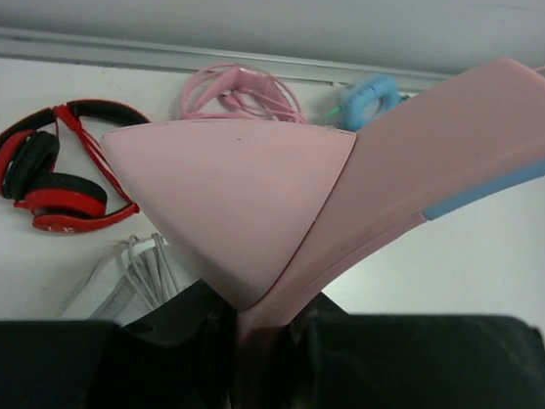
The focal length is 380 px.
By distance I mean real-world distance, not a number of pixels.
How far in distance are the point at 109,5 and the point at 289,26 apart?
265 mm

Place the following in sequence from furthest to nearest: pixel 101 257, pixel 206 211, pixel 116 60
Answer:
pixel 116 60 → pixel 101 257 → pixel 206 211

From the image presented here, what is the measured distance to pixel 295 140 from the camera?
89 millimetres

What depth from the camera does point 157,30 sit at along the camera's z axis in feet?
1.928

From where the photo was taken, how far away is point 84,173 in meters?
0.501

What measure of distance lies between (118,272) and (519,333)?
432 mm

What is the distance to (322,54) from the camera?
2.226 feet

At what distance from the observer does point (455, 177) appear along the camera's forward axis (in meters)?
0.063

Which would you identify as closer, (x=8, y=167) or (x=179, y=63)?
(x=8, y=167)

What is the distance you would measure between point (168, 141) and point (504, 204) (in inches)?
29.95

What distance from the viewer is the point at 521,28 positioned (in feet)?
2.170

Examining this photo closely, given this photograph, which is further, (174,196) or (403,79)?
(403,79)

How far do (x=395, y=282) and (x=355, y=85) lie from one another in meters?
0.310

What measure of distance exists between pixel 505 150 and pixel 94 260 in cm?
50.4

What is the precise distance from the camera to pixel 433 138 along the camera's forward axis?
0.232 ft

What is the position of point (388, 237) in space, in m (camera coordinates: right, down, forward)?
(0.020, 0.006, 0.066)

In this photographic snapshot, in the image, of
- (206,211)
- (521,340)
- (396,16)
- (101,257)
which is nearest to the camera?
(521,340)

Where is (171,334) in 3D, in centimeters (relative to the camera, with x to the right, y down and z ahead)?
(-1.8, 2.3, 6.7)

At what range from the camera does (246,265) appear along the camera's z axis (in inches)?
3.16

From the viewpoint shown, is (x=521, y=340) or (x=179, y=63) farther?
(x=179, y=63)

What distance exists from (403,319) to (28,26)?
2.246ft

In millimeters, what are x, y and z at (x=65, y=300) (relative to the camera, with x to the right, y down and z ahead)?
(-254, 118, 462)

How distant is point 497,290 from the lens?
2.154 ft
